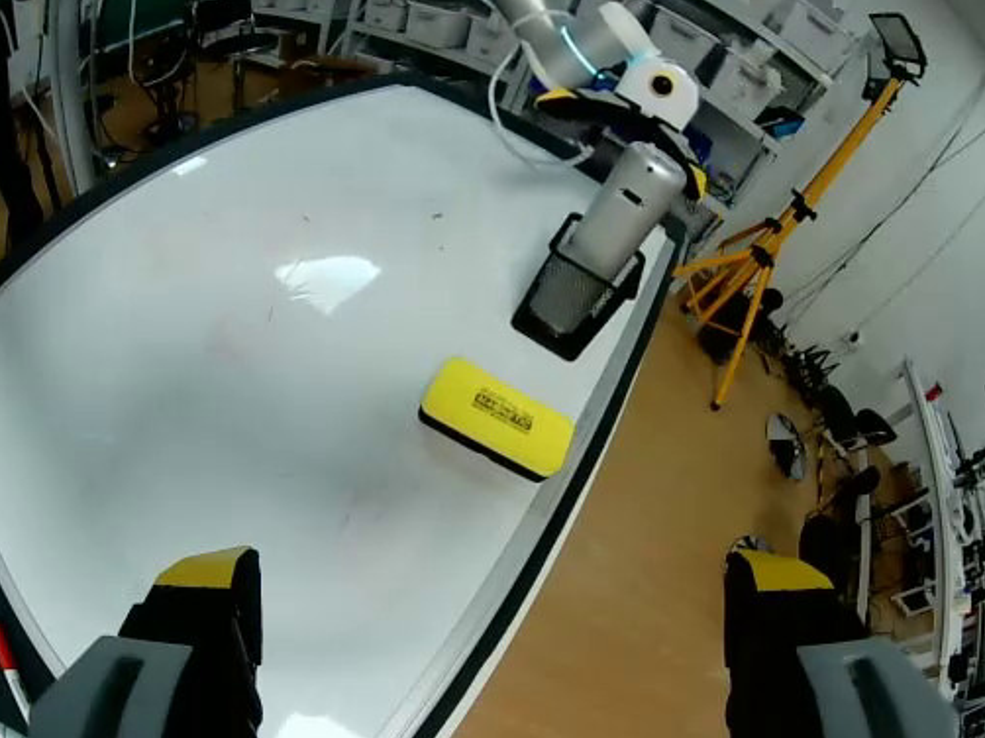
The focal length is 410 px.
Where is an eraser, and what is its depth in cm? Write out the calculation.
Location: (493, 417)
Edges: (430, 382), (564, 458)
Apparent size = √((564 − 430)² + (458 − 382)²) = 154 px
Physical size ≈ 11.1 cm
Distance from the camera = focal length × physical size ÷ apparent size = 410 × 11.1 ÷ 154 = 29.6 cm
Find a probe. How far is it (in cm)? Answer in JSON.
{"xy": [630, 214], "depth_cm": 28.0}
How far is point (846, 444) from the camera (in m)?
1.344
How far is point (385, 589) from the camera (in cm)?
23.0
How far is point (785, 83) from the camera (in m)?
1.207
